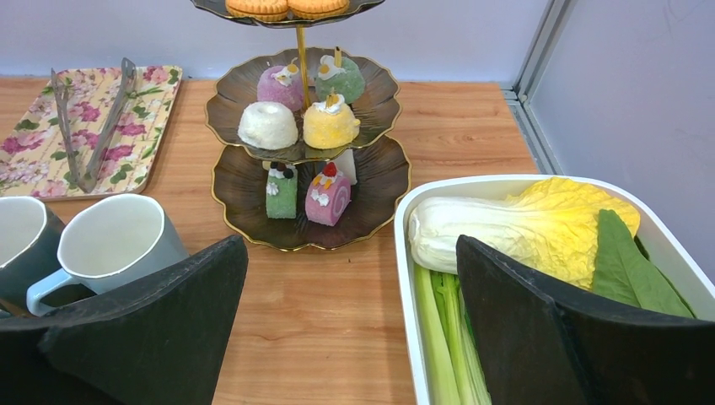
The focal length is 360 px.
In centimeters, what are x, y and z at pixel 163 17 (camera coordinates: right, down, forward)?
(-31.1, -29.9, 58.5)

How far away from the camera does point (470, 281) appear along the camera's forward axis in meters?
0.094

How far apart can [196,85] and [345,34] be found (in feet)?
0.900

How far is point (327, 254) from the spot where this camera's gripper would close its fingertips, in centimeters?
27.8

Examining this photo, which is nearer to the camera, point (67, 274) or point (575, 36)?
point (67, 274)

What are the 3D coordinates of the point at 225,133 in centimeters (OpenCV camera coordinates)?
(-12.2, -6.4, 34.4)

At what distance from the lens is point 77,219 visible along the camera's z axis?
0.303 metres

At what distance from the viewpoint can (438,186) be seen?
385 millimetres

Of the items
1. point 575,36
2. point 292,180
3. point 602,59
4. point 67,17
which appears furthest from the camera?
point 67,17

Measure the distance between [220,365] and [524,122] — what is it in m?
0.645

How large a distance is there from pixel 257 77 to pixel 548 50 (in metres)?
0.495

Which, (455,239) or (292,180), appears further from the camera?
(292,180)

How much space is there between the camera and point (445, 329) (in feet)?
0.379

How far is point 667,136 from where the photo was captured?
0.394 metres

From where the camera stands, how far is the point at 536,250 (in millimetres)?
334

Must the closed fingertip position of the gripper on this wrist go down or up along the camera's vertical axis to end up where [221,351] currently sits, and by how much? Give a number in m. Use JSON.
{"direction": "down", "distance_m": 0.018}

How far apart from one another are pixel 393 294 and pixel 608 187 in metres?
0.258

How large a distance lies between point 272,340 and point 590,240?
1.037 feet

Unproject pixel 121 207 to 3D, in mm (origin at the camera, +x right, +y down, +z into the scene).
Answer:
(-207, 6, 321)

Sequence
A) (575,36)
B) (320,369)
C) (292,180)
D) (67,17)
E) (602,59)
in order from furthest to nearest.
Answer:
(67,17)
(575,36)
(602,59)
(292,180)
(320,369)

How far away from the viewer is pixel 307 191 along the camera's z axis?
461mm

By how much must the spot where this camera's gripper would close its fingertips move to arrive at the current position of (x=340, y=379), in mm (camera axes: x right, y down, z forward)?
(-7, 150, 190)

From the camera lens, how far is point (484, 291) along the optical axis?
0.087 metres

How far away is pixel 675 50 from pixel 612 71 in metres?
0.089

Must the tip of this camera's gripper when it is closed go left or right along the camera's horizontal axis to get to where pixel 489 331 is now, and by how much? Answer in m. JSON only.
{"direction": "right", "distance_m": 0.035}

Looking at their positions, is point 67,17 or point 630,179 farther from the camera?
point 67,17

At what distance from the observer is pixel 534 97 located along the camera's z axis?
0.666 m
